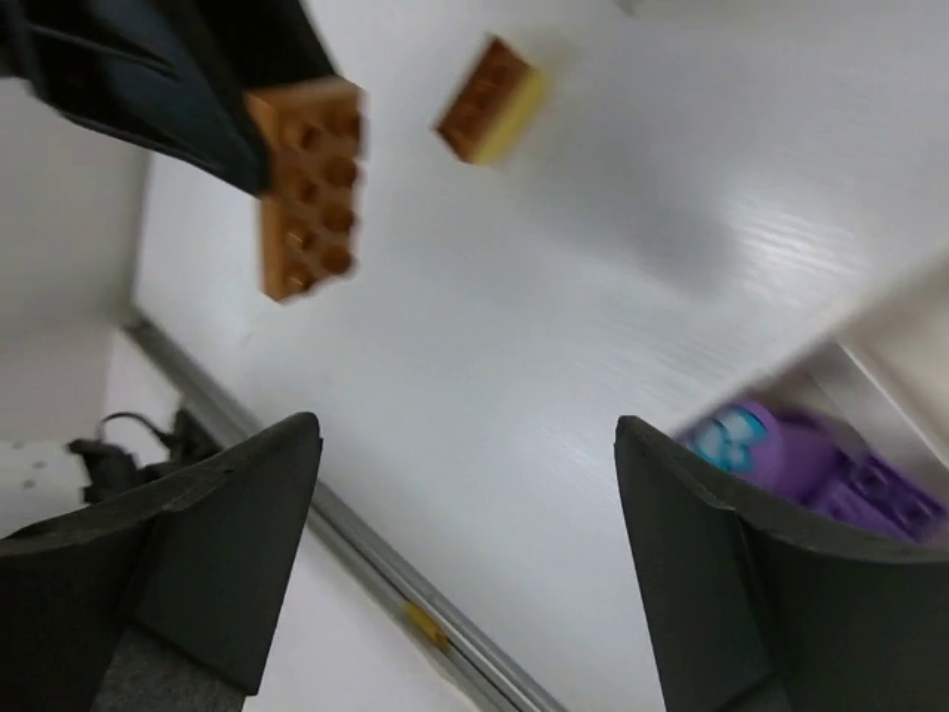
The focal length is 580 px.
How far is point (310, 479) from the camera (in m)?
0.147
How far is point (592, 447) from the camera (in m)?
0.324
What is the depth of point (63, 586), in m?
0.062
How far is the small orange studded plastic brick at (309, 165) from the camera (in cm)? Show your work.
Physical size ≈ 5.8 cm
Edges: (302, 84), (320, 282)
Size in pixels = √((320 − 302)² + (282 − 84)²) = 199 px
Distance from the camera = focal length × physical size / size in pixels = 580 × 5.8 / 199 = 16.9 cm
